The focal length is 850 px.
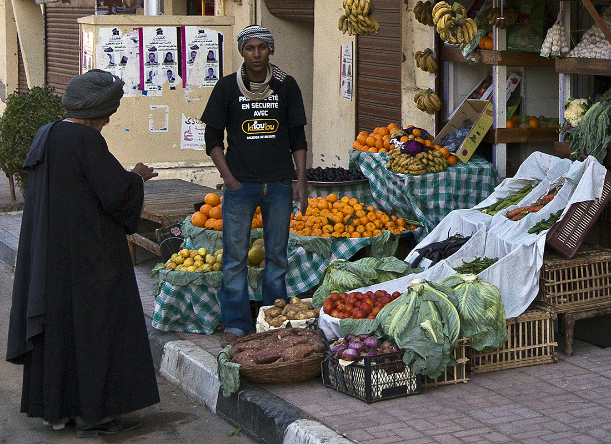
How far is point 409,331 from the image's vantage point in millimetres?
4758

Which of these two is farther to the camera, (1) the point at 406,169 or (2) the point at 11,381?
(1) the point at 406,169

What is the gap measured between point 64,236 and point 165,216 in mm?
3288

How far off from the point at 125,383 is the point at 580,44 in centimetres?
378

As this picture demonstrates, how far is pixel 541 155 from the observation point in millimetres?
6121

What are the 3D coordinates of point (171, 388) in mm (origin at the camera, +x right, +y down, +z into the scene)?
(-888, 1110, 5617)

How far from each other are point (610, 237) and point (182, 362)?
3049mm

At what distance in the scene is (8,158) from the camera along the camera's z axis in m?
10.4

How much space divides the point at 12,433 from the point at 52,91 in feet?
22.7

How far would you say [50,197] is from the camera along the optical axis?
445cm

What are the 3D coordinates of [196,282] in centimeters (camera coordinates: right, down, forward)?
(-78, 43, 605)

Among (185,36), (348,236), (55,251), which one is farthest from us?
(185,36)

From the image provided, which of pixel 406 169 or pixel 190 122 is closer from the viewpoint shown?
pixel 406 169

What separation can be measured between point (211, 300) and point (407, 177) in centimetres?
191

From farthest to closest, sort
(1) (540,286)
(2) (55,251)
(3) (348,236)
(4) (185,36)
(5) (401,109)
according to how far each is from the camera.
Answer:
(4) (185,36) > (5) (401,109) > (3) (348,236) > (1) (540,286) > (2) (55,251)

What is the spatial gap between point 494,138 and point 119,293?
12.0ft

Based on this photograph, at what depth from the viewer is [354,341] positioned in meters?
4.81

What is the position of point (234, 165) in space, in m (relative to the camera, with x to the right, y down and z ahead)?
(-0.47, -0.38, 5.64)

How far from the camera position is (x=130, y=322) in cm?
466

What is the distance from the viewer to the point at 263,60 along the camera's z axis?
5465mm

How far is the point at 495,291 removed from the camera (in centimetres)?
499

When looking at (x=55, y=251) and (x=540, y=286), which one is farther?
(x=540, y=286)

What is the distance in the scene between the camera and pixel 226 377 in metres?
4.91
